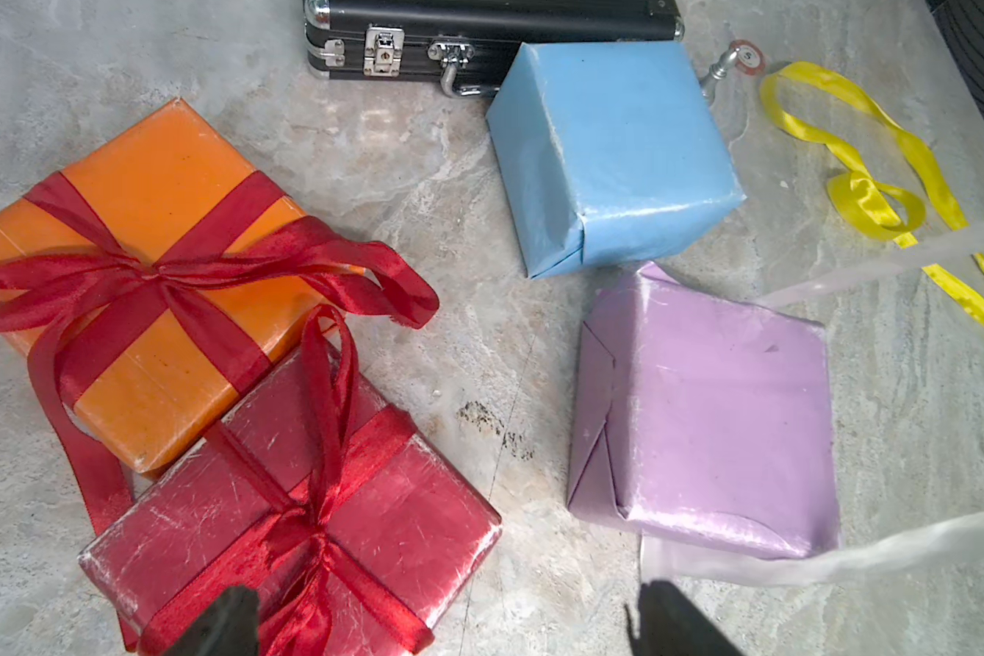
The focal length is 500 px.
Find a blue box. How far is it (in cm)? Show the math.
Pixel: (613, 157)
Edges: (501, 175), (714, 119)
Span in the image = sqrt((714 - 501)^2 + (175 - 119)^2) = 220 px
Actual span: about 15.0 cm
Distance = focal length * actual span / span in the image = 500 * 15.0 / 220 = 34.1 cm
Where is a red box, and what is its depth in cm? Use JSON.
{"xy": [407, 518], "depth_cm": 23.0}
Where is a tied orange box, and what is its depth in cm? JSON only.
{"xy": [157, 173], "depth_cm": 25.1}
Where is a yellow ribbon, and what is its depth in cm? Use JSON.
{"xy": [863, 195], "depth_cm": 45.8}
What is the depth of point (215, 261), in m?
0.233
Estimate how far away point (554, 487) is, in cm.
32.7
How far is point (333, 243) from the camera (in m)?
0.259
